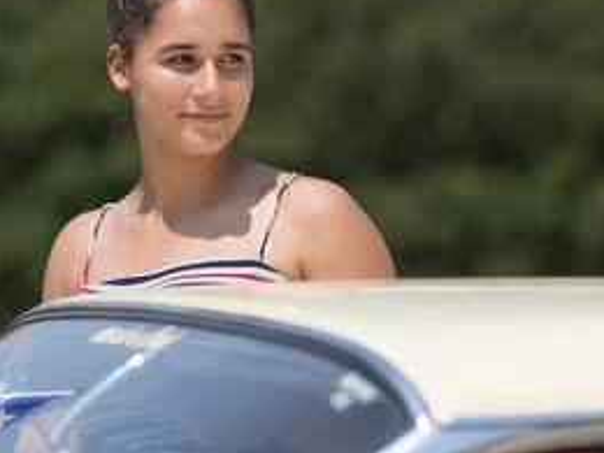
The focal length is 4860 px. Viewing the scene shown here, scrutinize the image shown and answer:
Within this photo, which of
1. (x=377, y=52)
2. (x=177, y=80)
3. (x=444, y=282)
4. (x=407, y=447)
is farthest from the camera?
(x=377, y=52)

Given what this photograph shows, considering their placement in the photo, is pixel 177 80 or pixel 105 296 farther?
pixel 177 80

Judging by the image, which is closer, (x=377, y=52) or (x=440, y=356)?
(x=440, y=356)

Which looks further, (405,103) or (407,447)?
(405,103)

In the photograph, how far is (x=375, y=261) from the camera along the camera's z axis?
7128 mm

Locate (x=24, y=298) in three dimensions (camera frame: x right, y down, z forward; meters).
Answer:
(-2.95, 0.76, 51.65)

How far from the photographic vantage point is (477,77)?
5009 cm

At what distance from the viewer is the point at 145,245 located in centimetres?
740

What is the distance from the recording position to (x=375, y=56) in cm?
5009

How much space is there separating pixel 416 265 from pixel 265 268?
44.4 m

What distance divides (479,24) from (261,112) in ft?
8.04

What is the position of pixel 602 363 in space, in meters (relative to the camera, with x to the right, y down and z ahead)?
(0.29, 0.13, 4.65)

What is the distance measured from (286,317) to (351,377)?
0.37 metres

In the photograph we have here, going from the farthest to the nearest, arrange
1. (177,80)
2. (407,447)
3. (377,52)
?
1. (377,52)
2. (177,80)
3. (407,447)

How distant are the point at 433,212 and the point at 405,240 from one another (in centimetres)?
42

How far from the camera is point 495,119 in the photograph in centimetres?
5075

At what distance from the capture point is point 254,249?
23.3ft

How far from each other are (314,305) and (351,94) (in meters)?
45.1

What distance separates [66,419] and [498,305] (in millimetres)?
574

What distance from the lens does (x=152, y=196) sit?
7.47m

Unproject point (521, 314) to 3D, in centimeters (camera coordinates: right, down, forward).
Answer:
(23, 9, 505)

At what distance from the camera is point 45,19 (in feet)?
166

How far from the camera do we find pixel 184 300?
5416 mm
